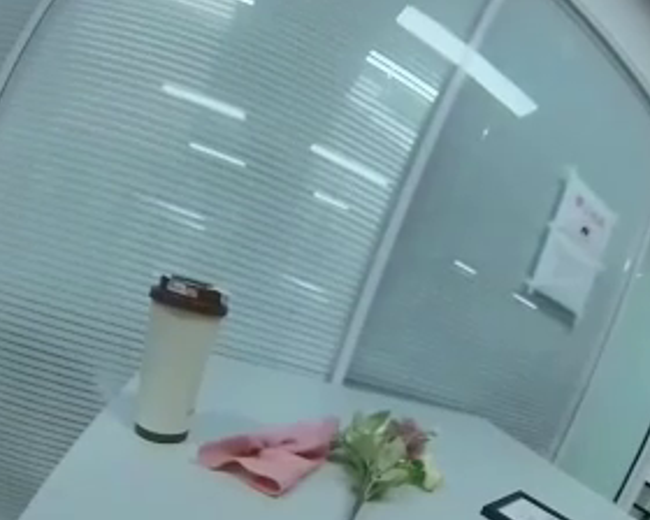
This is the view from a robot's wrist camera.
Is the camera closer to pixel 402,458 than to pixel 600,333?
yep
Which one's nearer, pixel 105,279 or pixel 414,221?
pixel 105,279
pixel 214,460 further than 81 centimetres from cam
nope
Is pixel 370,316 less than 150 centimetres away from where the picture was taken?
yep
